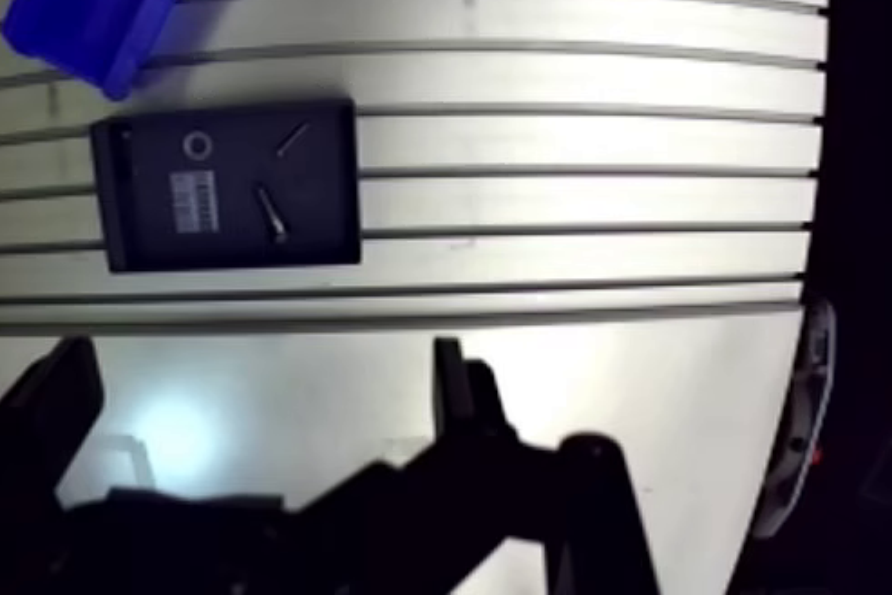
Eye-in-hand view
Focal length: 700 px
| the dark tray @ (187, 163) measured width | 12.8 centimeters. |
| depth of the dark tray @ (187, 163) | 53.5 centimeters. |
